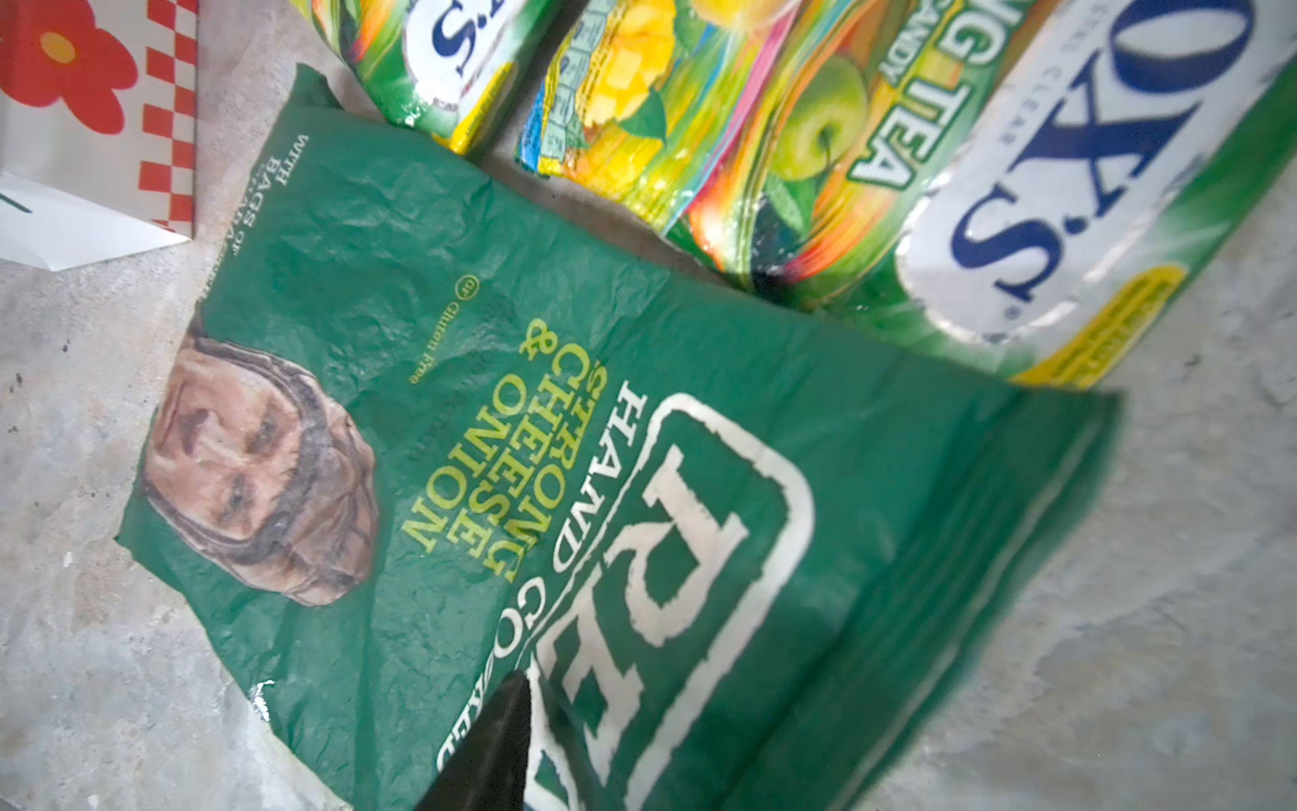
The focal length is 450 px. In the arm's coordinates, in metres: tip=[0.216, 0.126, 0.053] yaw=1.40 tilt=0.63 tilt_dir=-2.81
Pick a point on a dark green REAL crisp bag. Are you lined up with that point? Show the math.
Dark green REAL crisp bag: at (497, 451)
Spot straight below the gripper: (620, 695)
Gap right in the image ≈ -0.046 m
Gap up in the image ≈ 0.049 m
Image right, in the arm's axes = (cos(yaw), sin(yaw)) = (cos(1.40), sin(1.40)) = (0.170, 0.985)
Image up, in the arm's axes = (-sin(yaw), cos(yaw)) = (-0.985, 0.170)
Move = gap right × image right + gap up × image up = -0.046 × (0.170, 0.985) + 0.049 × (-0.985, 0.170) = (-0.056, -0.037) m
Target = tip + move = (0.216, 0.126) + (-0.056, -0.037) = (0.160, 0.089) m
Length of the move = √((-0.056)² + (-0.037)²) = 0.067 m
Lined up (within 0.02 m)? 0.067 ≥ 0.02, so no
